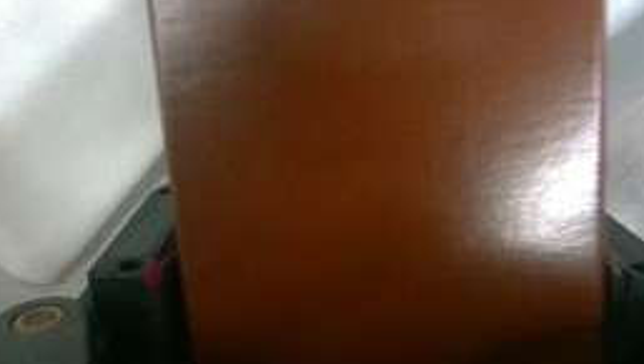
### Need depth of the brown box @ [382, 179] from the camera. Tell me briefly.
Relative to the camera, the brown box @ [382, 179] sits at a depth of 6.7cm.

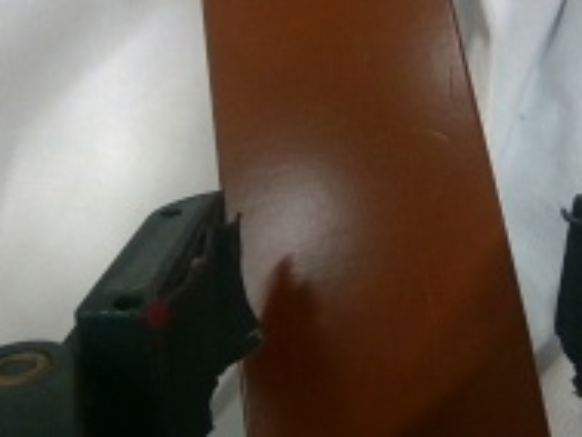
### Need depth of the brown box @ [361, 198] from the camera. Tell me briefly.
Relative to the camera, the brown box @ [361, 198] sits at a depth of 12.2cm.

